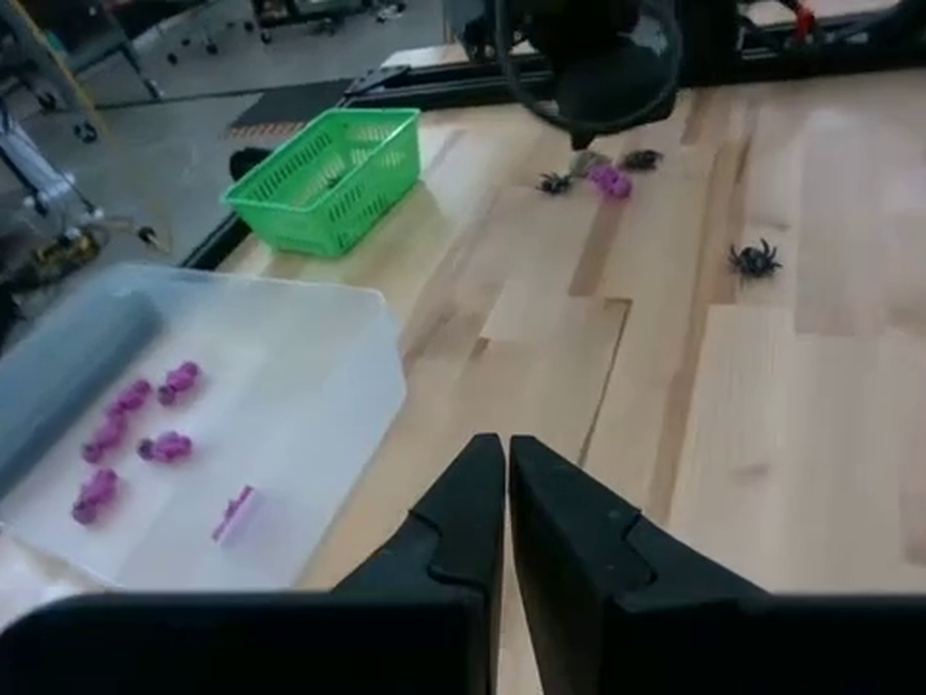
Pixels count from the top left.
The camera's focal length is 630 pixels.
Pretend the robot grabs the small dark trinket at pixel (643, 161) and brings it to the green bin at pixel (309, 224). Does the gripper carry it left or right in the frame?
=> left
Is the green bin at pixel (309, 224) thinner than 130 mm across?
=> No.
If the green bin at pixel (309, 224) were picked up and set down at the small black spider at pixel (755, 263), which way would it have moved across the image: left or right?
=> right
